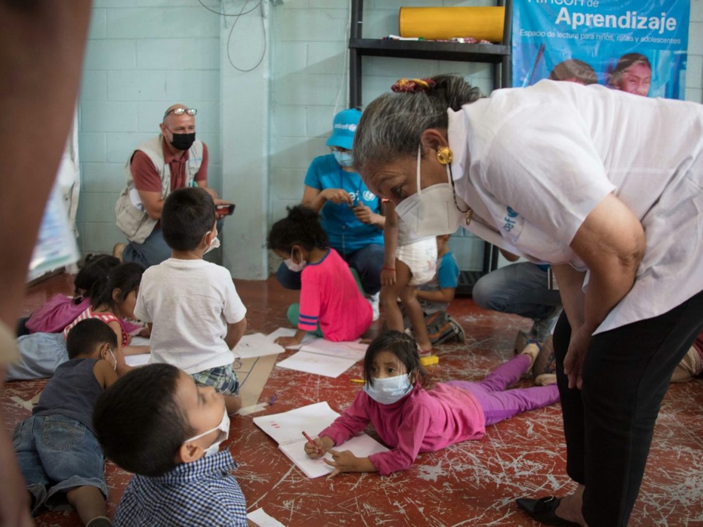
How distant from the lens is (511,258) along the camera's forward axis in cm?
308

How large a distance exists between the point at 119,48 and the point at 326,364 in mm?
3153

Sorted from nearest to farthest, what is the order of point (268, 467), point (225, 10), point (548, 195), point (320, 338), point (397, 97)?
point (548, 195) → point (397, 97) → point (268, 467) → point (320, 338) → point (225, 10)

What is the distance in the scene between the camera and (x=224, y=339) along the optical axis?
238 centimetres

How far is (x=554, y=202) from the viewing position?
102cm

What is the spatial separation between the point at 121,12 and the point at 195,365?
349 cm

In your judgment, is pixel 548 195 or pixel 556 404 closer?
pixel 548 195

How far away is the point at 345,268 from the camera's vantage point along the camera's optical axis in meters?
3.30

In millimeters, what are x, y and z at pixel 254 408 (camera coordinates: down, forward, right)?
(556, 2389, -371)

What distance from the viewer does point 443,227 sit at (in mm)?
1362

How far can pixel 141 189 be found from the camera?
3650 mm

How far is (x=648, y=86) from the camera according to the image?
442cm

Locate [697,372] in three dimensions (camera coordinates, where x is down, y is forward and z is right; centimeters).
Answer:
(49, 273, 154)

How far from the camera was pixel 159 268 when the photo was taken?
2.13m

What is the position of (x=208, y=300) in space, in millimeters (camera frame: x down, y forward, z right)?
(126, 2117, -483)

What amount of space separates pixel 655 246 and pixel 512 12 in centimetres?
367

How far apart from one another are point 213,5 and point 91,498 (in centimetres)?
376

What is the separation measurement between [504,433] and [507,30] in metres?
2.89

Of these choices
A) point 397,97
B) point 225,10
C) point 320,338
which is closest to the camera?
point 397,97

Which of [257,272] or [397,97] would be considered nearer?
[397,97]

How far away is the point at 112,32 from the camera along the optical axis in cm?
463

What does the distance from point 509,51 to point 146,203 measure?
254cm

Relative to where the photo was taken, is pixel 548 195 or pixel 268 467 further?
pixel 268 467
